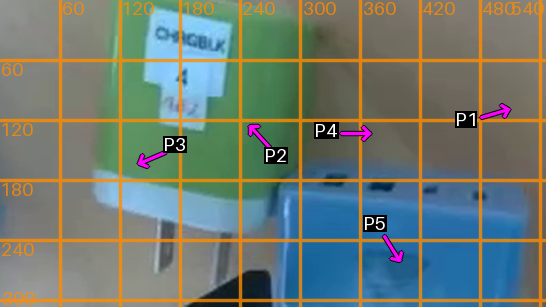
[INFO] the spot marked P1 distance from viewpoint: 0.119 meters
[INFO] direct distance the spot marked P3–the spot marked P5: 0.047 meters
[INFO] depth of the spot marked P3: 0.110 meters
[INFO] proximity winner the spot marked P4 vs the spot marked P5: the spot marked P5
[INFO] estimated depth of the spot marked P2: 0.104 meters
